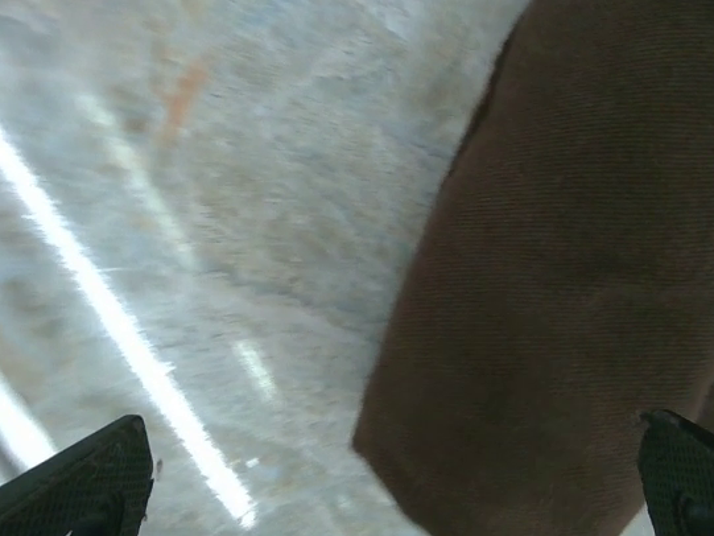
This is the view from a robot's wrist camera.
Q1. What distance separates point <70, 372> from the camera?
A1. about 17.8 cm

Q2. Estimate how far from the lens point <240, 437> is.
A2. about 18.8 cm

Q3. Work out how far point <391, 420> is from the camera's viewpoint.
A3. about 15.6 cm

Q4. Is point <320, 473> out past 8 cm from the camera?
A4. yes

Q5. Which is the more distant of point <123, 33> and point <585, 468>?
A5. point <123, 33>

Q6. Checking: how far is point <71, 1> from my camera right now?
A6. about 15.9 cm

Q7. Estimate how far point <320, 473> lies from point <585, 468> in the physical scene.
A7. about 9.8 cm

